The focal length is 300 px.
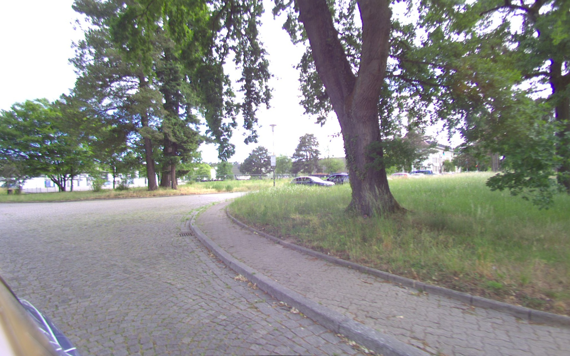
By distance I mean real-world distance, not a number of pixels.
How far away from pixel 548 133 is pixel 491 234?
223 centimetres

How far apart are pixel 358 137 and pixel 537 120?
363cm

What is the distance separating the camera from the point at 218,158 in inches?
512

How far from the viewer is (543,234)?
19.6ft

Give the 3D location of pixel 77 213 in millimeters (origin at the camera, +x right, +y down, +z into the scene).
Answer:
(-10031, 1754, 14645)

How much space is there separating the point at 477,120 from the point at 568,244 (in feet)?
11.4

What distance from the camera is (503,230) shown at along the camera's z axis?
20.7 feet

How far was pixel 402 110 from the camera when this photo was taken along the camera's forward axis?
988 centimetres

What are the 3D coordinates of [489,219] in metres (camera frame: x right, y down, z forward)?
(5.55, 1.09, 7.88)

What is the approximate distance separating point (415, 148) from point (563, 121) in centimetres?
249

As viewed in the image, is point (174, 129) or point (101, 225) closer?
point (101, 225)

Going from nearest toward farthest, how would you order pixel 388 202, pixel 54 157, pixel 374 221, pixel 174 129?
1. pixel 374 221
2. pixel 388 202
3. pixel 174 129
4. pixel 54 157

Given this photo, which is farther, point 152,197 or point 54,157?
point 54,157

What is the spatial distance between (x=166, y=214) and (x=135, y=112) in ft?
41.2

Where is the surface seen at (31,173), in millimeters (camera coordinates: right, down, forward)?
(-28492, -412, 33811)

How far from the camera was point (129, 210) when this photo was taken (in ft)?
51.3

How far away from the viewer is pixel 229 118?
44.5ft

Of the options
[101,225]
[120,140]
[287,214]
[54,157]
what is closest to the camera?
[287,214]

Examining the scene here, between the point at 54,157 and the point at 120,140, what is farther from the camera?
the point at 54,157

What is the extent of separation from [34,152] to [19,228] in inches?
1251

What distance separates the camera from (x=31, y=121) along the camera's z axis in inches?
1330

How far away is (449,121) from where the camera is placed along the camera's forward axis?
9101 millimetres

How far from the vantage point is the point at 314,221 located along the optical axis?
26.6 ft
